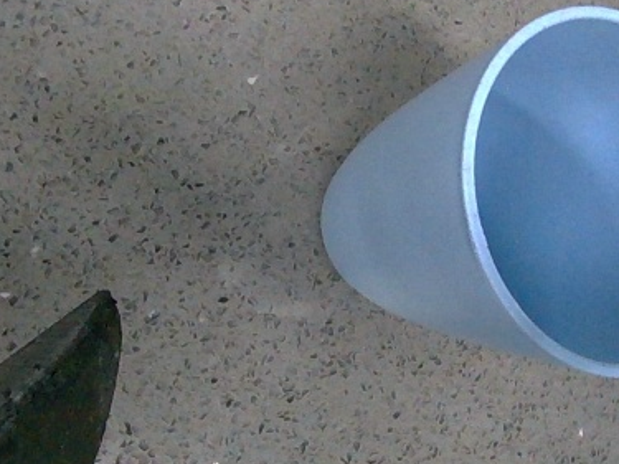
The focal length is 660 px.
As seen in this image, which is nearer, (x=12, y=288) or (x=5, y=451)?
(x=5, y=451)

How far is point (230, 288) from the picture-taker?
20.7 cm

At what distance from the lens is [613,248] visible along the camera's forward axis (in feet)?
0.56

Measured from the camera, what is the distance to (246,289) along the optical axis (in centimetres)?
20.9

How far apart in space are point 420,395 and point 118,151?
129mm

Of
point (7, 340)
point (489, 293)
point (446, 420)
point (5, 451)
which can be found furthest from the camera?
point (446, 420)

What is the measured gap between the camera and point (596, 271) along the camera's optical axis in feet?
0.56

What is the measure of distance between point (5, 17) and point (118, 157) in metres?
0.05

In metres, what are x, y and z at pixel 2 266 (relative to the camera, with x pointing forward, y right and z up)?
(0.184, -0.084, -0.009)

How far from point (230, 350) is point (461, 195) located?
0.358 feet

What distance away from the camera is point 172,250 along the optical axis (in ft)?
0.66

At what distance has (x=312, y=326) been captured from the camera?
217 millimetres

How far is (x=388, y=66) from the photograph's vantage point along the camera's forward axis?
0.769ft

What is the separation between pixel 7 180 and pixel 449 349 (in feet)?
0.50

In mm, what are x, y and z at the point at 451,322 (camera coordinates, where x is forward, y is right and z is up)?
(151, 32, -21)

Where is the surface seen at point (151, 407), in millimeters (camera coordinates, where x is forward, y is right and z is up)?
(196, -46, -51)

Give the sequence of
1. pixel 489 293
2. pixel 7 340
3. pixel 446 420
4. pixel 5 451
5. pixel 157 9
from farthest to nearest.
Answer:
pixel 446 420 → pixel 157 9 → pixel 7 340 → pixel 489 293 → pixel 5 451

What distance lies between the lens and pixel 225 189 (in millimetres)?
209

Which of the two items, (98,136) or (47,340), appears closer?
(47,340)

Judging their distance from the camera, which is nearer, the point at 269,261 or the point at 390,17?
the point at 269,261

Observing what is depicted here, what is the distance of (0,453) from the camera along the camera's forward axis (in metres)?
0.07

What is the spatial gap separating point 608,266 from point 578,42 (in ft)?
0.20

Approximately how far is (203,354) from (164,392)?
0.051ft
